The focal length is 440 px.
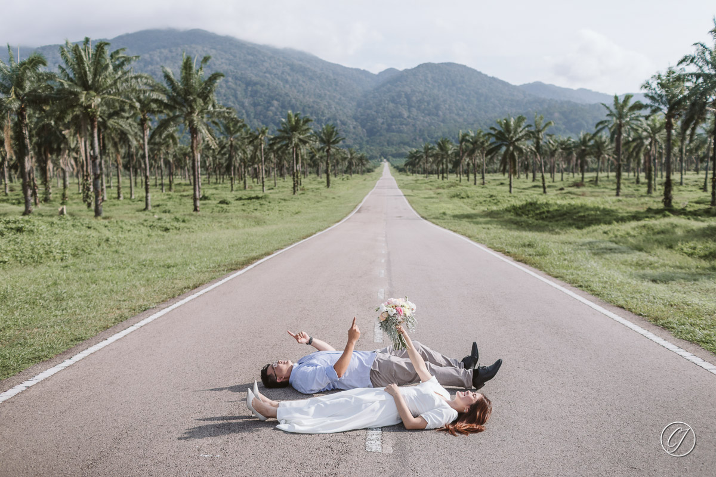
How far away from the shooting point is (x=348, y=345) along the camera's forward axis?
455 centimetres

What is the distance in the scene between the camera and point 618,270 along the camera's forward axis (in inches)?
444

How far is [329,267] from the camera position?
1166 cm

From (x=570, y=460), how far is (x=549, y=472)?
0.26 meters

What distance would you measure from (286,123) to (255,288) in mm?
44911

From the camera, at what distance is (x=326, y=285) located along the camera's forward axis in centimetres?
946

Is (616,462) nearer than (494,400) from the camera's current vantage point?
Yes

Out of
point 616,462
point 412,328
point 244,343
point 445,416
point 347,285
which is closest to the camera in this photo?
point 616,462

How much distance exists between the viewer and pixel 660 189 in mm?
54406

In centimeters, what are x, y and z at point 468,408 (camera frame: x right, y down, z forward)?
(97, 150, 387)

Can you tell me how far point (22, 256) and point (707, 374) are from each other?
50.8 feet

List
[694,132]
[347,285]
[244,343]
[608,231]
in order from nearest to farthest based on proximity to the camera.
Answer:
1. [244,343]
2. [347,285]
3. [608,231]
4. [694,132]

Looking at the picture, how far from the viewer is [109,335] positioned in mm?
6250

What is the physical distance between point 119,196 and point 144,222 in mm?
26438

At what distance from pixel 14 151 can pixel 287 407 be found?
36919 mm

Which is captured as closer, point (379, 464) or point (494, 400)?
point (379, 464)

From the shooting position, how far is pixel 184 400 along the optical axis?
13.9 ft

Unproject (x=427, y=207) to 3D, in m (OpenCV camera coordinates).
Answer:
(6.13, -2.71, 38.75)

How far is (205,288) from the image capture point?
9.26 metres

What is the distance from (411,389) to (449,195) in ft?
167

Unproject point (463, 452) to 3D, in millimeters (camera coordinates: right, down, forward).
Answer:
(815, 1655, 3402)

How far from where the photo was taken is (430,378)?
4.38 metres

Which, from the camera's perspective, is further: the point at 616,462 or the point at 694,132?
the point at 694,132
